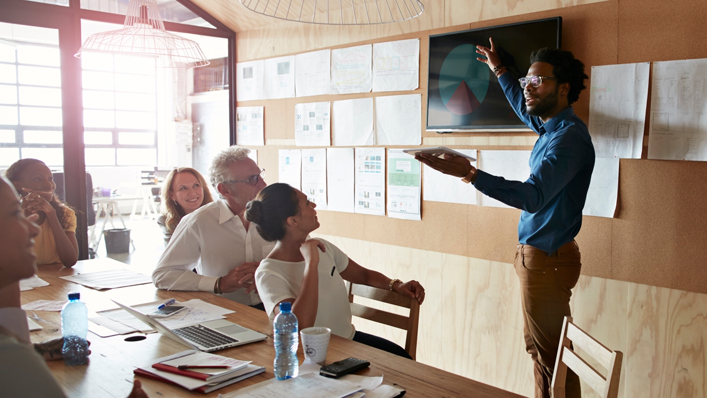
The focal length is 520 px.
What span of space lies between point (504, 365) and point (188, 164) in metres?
3.16

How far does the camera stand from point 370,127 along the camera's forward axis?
3355mm

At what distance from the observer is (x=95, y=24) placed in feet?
12.2

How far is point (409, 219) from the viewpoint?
3.19 m

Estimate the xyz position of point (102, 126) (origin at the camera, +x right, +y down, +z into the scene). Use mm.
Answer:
(-4432, -1289, 9234)

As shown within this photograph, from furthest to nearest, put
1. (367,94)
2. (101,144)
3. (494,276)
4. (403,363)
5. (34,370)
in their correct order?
(101,144) → (367,94) → (494,276) → (403,363) → (34,370)

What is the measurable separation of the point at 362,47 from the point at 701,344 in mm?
2420

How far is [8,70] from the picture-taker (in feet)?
11.0

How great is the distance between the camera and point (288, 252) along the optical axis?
77.3 inches

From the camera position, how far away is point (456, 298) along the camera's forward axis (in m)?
2.97

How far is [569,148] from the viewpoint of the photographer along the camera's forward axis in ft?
6.75

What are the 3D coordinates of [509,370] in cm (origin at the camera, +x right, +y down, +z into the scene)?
(82, 90, 275)

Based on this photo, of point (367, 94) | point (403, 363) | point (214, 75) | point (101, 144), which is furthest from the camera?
point (101, 144)

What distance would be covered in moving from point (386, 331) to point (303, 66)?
195cm

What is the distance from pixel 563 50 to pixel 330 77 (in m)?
1.64

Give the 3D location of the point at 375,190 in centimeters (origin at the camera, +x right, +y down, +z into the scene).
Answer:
(14, -5, 336)

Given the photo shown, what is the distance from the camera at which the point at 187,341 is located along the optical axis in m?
1.59

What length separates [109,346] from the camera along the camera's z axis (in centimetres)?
161

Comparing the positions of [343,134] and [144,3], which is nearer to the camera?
[144,3]

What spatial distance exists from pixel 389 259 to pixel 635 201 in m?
1.49

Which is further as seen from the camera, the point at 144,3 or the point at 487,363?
the point at 487,363

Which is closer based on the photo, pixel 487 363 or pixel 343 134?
pixel 487 363

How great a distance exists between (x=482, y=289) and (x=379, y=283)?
33.6 inches
